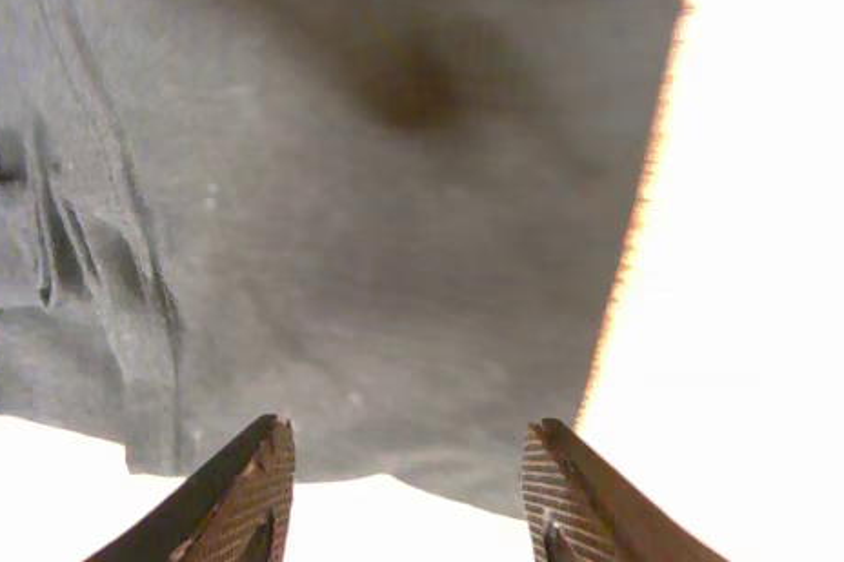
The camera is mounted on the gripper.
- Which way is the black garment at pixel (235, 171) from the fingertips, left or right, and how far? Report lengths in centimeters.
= left by 5.7
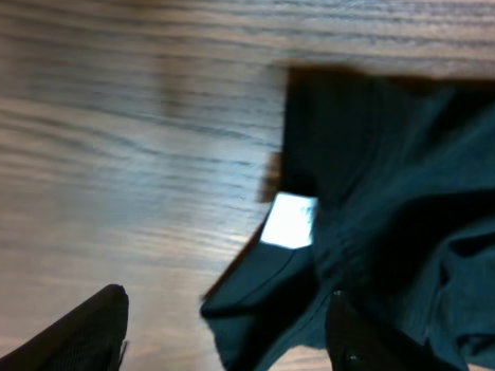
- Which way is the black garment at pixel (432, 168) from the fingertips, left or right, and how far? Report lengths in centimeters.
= right by 7.5
